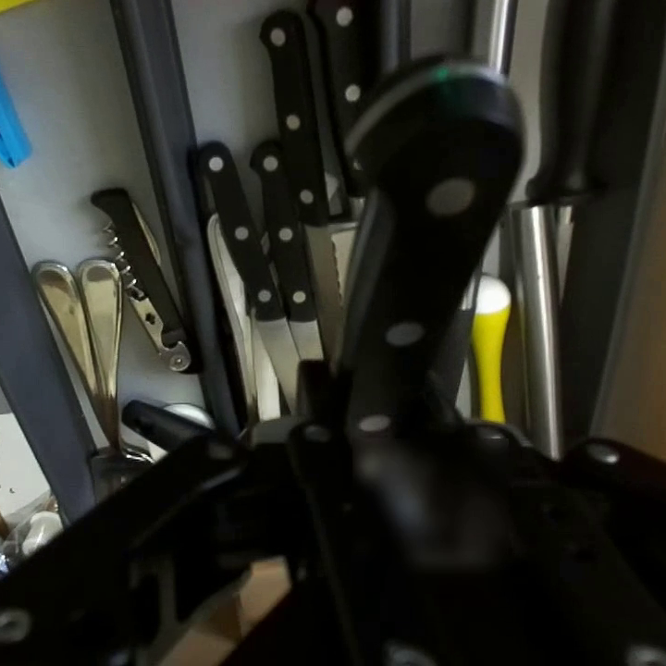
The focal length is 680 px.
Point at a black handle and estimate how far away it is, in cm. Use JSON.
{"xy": [579, 30], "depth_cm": 29.6}
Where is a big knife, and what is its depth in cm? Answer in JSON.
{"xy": [214, 158], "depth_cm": 34.3}
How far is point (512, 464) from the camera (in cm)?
11.8
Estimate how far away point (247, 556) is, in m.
0.122
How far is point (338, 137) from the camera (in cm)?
32.6
